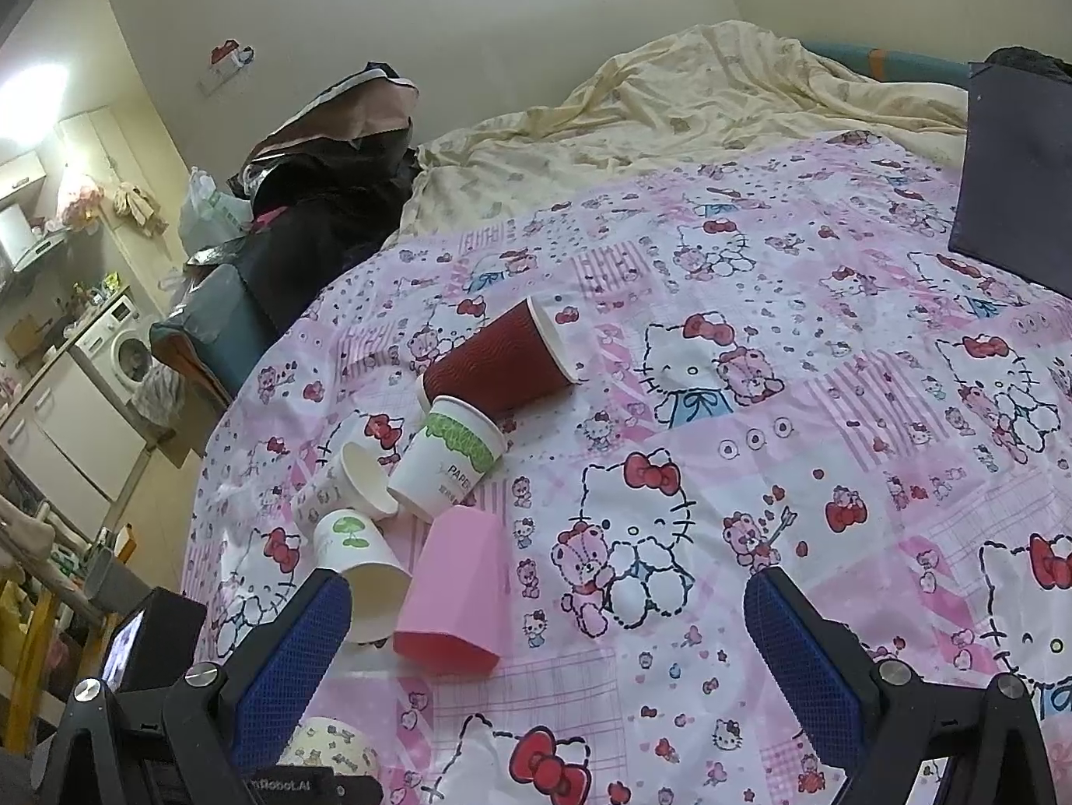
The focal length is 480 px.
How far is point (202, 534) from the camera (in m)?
0.449
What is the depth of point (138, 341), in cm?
206.6
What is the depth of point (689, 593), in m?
0.269
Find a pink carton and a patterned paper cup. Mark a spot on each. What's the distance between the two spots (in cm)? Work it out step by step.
Pink carton: at (456, 612), depth ≈ 24.9 cm
Patterned paper cup: at (456, 447), depth ≈ 35.0 cm
Gap in the image plane ≈ 9.0 cm
Depth gap = 35.0 − 24.9 = 10.1 cm
Total distance = √(gap in the image plane² + depth gap²) = √(9.0² + 10.1²) = 13.5 cm
